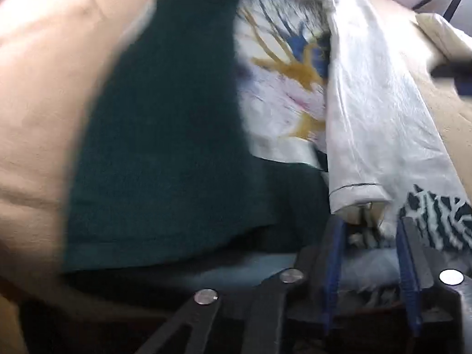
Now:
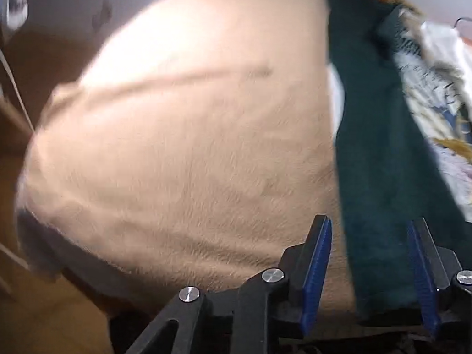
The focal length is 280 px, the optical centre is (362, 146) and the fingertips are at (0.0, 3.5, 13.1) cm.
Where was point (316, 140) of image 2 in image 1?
[97, 66]
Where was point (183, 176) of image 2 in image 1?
out of view
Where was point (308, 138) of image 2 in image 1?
[91, 65]
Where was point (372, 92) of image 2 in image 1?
[191, 15]
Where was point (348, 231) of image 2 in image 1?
[78, 161]
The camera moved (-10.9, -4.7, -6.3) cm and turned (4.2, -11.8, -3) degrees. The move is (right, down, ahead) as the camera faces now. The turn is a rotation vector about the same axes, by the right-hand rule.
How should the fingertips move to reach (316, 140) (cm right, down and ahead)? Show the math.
Same point in image 1: (97, 66)
Lens distortion: too large to triangulate
Estimated depth: about 21.5 cm
Right of the camera = (x - centre x) * depth / focal length = (316 - 362) * 21.5 / 280 = -3.5 cm
Down from the camera = (y - centre y) * depth / focal length = (140 - 146) * 21.5 / 280 = -0.5 cm
Offset = (right, down, depth) - fingertips = (-3.5, -0.5, 21.5) - (0.0, 3.5, 13.1) = (-3.5, -4.0, 8.4) cm
Between the fingers? no
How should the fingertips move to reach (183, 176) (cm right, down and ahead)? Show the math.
Same point in image 1: out of view, so can't triangulate
Estimated depth: about 14.8 cm
Right of the camera: about -11.2 cm
Down from the camera: about 1.9 cm
Offset = (right, down, depth) - fingertips = (-11.2, 1.9, 14.8) - (0.0, 3.5, 13.1) = (-11.2, -1.6, 1.7) cm
Between the fingers? no
